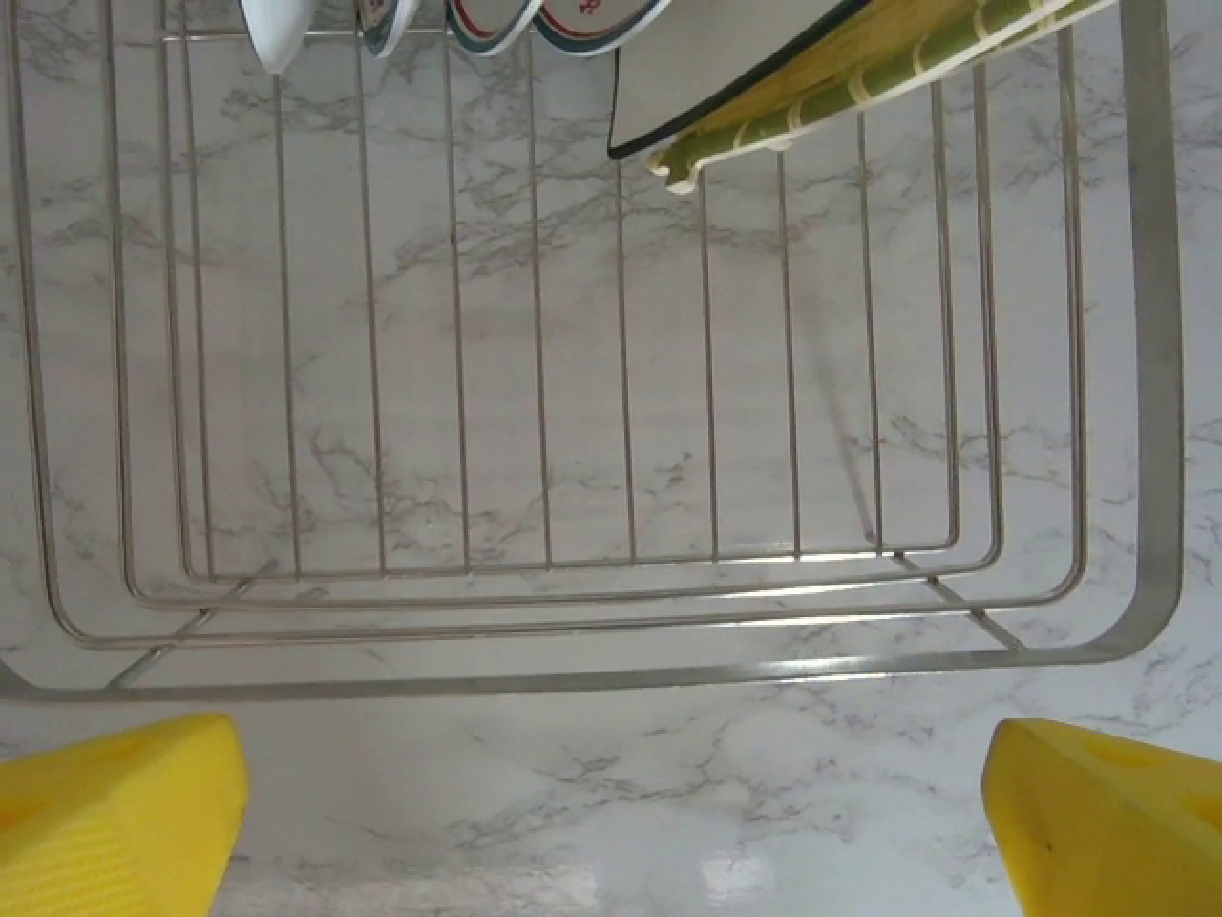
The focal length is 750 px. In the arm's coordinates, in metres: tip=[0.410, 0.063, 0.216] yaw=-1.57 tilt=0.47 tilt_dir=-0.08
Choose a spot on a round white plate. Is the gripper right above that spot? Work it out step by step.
Round white plate: at (281, 39)
Spot straight below the gripper: (596, 576)
Error right in the image ≈ -0.084 m
Error up in the image ≈ 0.151 m
Image right, in the arm's axes = (cos(yaw), sin(yaw)) = (cos(-1.57), sin(-1.57)) = (0.001, -1.000)
Image up, in the arm's axes = (-sin(yaw), cos(yaw)) = (1.000, 0.001)
Move = error right · image right + error up · image up = -0.084 · (0.001, -1.000) + 0.151 · (1.000, 0.001) = (0.151, 0.084) m
Target = tip + move = (0.410, 0.063) + (0.151, 0.084) = (0.561, 0.147) m
Length of the move = √(0.151² + 0.084²) = 0.173 m
Lined up (within 0.02 m)? 0.173 ≥ 0.02, so no
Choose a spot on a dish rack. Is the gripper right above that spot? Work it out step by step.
Dish rack: at (434, 535)
Spot straight below the gripper: (596, 576)
Error right in the image ≈ -0.063 m
Error up in the image ≈ 0.016 m
Image right, in the arm's axes = (cos(yaw), sin(yaw)) = (cos(-1.57), sin(-1.57)) = (0.001, -1.000)
Image up, in the arm's axes = (-sin(yaw), cos(yaw)) = (1.000, 0.001)
Move = error right · image right + error up · image up = -0.063 · (0.001, -1.000) + 0.016 · (1.000, 0.001) = (0.016, 0.063) m
Target = tip + move = (0.410, 0.063) + (0.016, 0.063) = (0.426, 0.126) m
Length of the move = √(0.016² + 0.063²) = 0.065 m
Lined up (within 0.02 m)? 0.065 ≥ 0.02, so no
